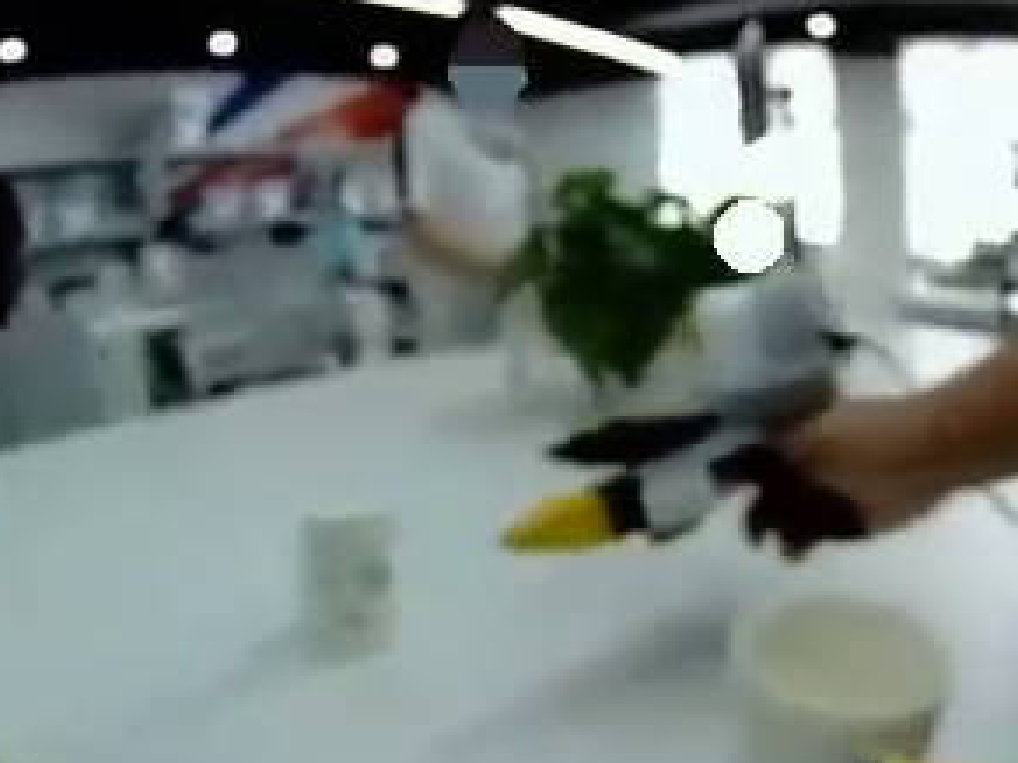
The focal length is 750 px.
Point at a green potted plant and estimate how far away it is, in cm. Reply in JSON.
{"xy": [620, 271], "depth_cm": 75.9}
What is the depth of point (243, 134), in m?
5.29
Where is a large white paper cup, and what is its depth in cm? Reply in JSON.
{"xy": [834, 719], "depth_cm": 17.2}
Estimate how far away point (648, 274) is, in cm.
74.7
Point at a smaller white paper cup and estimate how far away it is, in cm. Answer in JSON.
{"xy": [348, 572], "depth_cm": 41.4}
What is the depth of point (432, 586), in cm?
50.7
